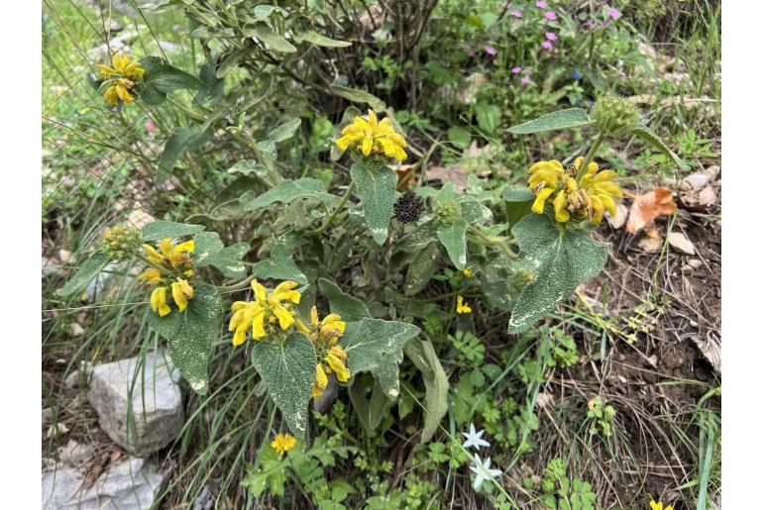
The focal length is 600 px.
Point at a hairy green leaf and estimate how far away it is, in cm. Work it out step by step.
Position in the image: (552, 266)
Endpoints: (519, 332), (570, 229)
Apparent size = √((570 - 519)² + (332 - 229)²) = 115 px
Real size ≈ 9.2 cm
Depth = focal length × real size / apparent size = 600 × 9.2 / 115 = 48.0 cm
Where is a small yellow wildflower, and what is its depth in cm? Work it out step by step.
Position in the image: (573, 192)
Endpoints: (528, 182), (621, 197)
Apparent size = √((621 - 528)² + (197 - 182)²) = 94 px
Real size ≈ 7.7 cm
Depth = focal length × real size / apparent size = 600 × 7.7 / 94 = 49.1 cm
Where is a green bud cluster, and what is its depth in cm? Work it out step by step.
Position in the image: (614, 116)
Endpoints: (592, 110), (637, 122)
Apparent size = √((637 - 592)² + (122 - 110)²) = 47 px
Real size ≈ 3.6 cm
Depth = focal length × real size / apparent size = 600 × 3.6 / 47 = 46.0 cm
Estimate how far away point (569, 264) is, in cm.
47.9
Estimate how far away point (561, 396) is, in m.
0.708
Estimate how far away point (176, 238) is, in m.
0.526
